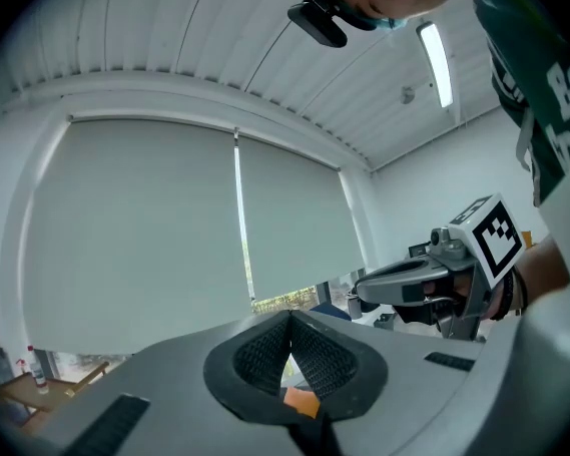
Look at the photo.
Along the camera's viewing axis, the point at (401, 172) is 2.69 metres out.
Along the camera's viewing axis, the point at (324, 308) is 1.15 metres out.
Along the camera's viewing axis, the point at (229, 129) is 1.49 metres out.
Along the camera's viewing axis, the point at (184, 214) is 1.03 metres out.
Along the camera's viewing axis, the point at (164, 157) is 1.04 metres out.
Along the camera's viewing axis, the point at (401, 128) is 2.13 metres out.
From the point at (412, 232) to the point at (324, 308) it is 2.70 metres.
